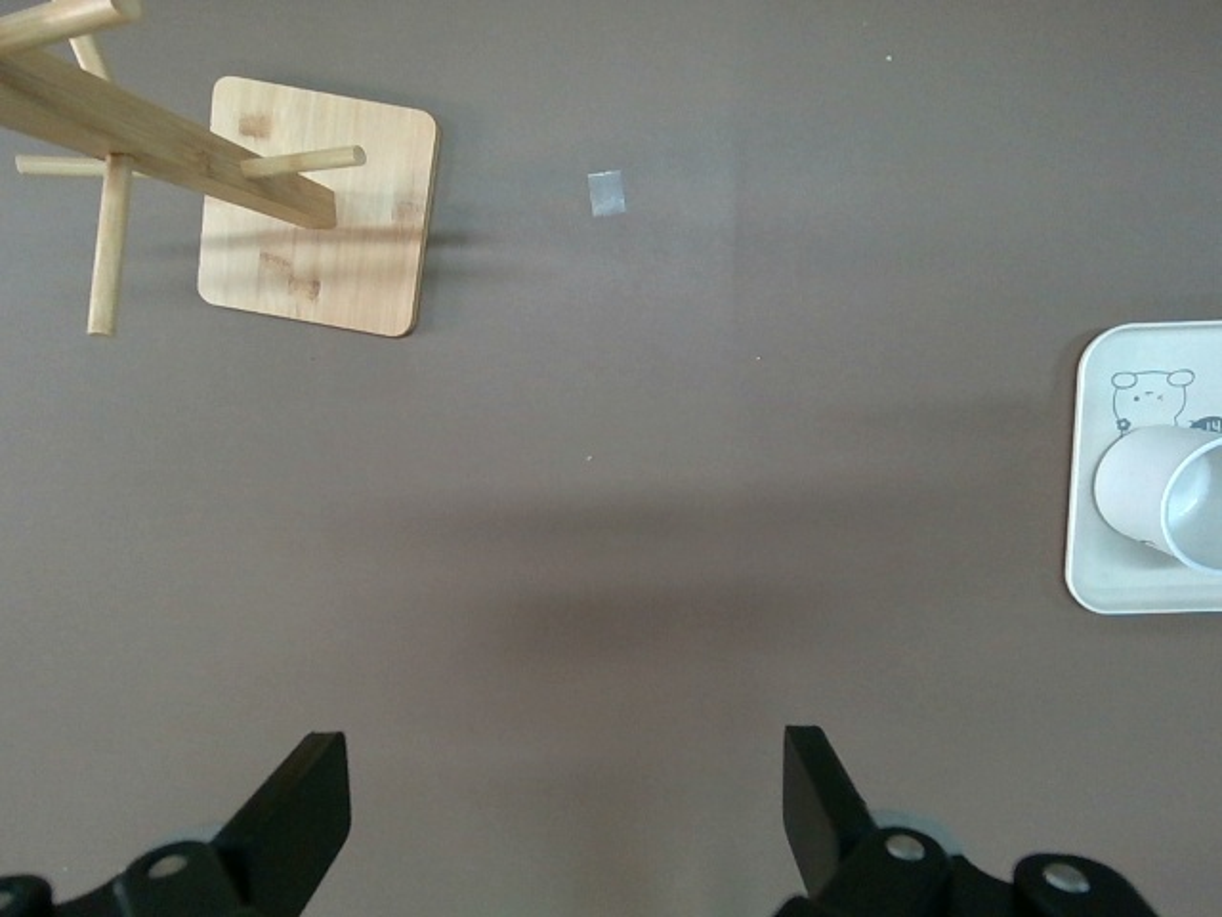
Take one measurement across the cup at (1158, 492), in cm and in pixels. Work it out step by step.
True span ≈ 9.0 cm
Edges: (1158, 426), (1158, 549)
Span in the image = 549 − 426 = 123 px
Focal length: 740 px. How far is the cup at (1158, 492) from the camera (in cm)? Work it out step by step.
Depth = focal length × true span / span in the image = 740 × 9.0 / 123 = 54.1 cm
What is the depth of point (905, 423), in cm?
55.2
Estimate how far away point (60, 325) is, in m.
0.557
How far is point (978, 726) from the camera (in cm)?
58.9
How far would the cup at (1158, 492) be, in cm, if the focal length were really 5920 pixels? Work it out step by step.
Depth = focal length × true span / span in the image = 5920 × 9.0 / 123 = 433.2 cm
